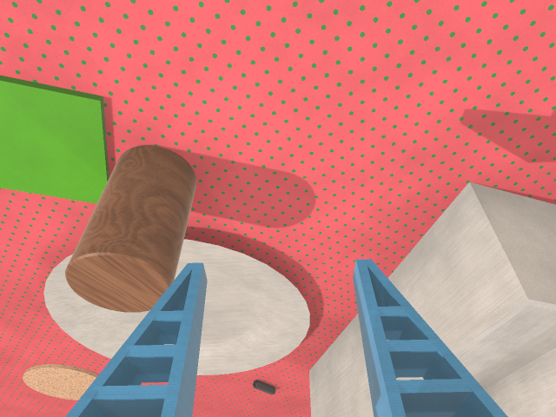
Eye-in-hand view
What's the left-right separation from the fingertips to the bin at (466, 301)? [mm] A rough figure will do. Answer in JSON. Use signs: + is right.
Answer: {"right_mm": 114}
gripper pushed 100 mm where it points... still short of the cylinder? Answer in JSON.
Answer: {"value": false}
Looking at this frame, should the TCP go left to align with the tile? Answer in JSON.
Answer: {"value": true}
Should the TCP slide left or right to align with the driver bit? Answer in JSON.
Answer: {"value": "left"}
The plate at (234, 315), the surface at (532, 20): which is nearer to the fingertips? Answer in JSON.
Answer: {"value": "surface at (532, 20)"}
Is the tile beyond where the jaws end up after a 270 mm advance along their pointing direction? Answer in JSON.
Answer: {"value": false}
